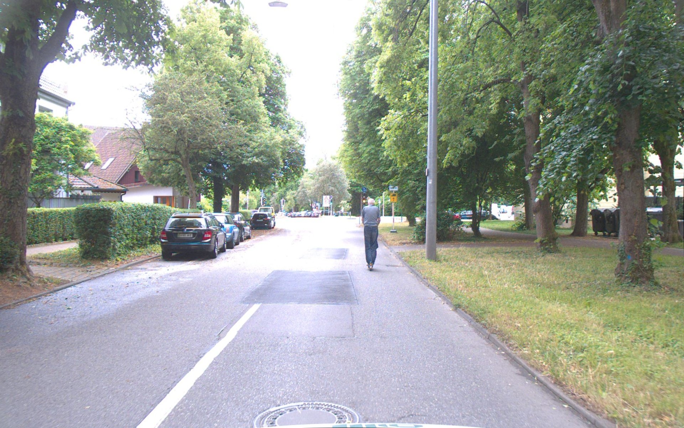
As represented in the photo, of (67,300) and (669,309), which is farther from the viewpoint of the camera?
(67,300)

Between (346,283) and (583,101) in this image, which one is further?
(346,283)

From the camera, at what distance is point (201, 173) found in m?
38.4

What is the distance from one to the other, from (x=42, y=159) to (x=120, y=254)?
40.0ft

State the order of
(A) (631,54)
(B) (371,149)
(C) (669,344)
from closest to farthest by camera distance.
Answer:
(C) (669,344)
(A) (631,54)
(B) (371,149)

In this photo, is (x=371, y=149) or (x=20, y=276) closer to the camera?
(x=20, y=276)

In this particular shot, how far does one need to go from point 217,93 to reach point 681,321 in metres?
33.5

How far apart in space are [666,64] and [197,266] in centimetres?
1227

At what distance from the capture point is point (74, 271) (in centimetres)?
1435

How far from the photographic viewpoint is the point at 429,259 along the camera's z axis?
1642cm

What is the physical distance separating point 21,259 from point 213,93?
23.2 m

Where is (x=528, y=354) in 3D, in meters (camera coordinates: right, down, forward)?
(1.92, 1.45, 6.12)

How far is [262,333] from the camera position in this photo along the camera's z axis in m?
7.35

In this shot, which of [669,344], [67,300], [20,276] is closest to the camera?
[669,344]

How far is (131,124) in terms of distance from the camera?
2988 cm

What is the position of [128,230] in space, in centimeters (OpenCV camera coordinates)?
(-673, 58, 1771)

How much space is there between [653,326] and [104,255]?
13792 millimetres

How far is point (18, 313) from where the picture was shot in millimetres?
8933

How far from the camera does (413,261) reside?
54.9ft

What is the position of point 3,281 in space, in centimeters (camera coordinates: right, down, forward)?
(-636, 124, 1063)

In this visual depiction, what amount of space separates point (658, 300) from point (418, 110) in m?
14.8

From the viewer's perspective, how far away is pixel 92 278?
43.5ft

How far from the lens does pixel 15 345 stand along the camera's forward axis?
6719 millimetres
